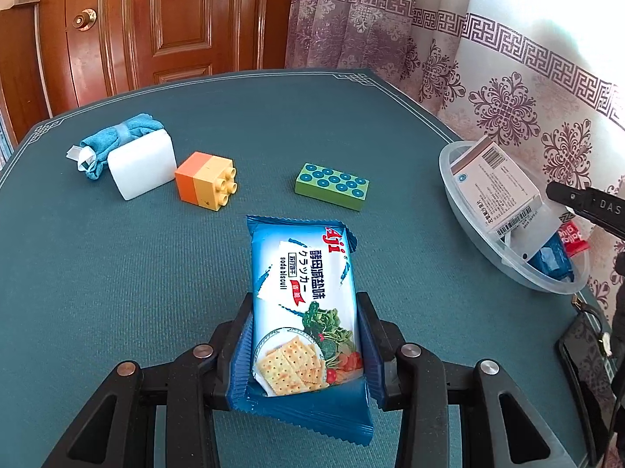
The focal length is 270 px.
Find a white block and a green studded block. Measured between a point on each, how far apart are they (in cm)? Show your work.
White block: pixel (143, 169), depth: about 19.8 cm
Green studded block: pixel (332, 186), depth: about 22.4 cm
Difference across the image: about 16.3 cm
Depth difference = 22.4 - 19.8 = 2.6 cm
Total distance = sqrt(difference across the image^2 + depth difference^2) = sqrt(16.3^2 + 2.6^2) = 16.5 cm
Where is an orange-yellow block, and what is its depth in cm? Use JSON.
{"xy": [207, 181], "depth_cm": 18.8}
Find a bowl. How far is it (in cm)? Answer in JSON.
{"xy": [474, 228], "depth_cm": 18.8}
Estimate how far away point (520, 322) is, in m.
0.166
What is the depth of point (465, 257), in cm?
20.7
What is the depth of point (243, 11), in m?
0.611
